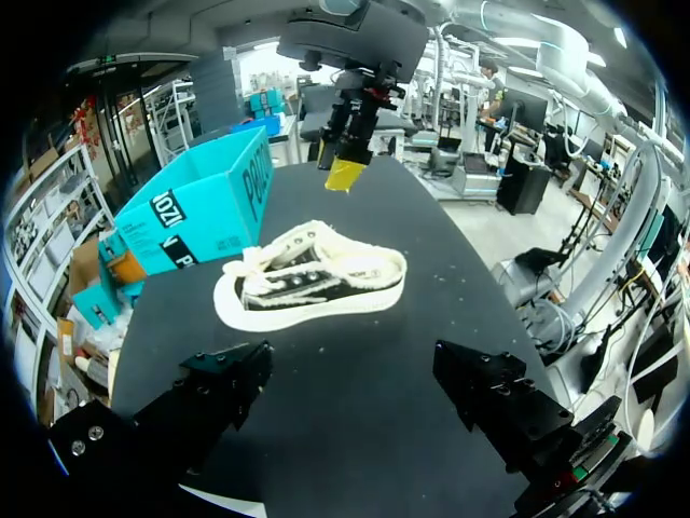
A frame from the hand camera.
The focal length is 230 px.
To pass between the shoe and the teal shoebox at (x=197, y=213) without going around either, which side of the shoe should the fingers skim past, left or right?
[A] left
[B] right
[A]
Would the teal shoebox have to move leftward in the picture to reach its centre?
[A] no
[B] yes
[A]
